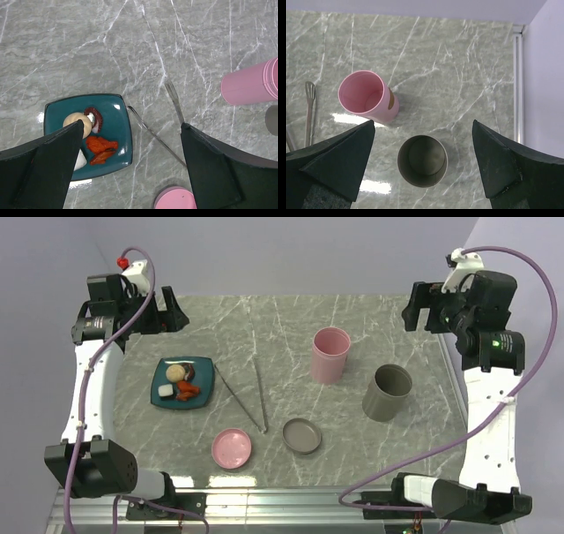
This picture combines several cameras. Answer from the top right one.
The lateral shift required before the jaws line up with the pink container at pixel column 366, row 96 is 0.18 meters left.
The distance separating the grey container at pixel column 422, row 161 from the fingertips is 0.36 meters.
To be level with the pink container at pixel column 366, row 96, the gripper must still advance 0.26 meters.
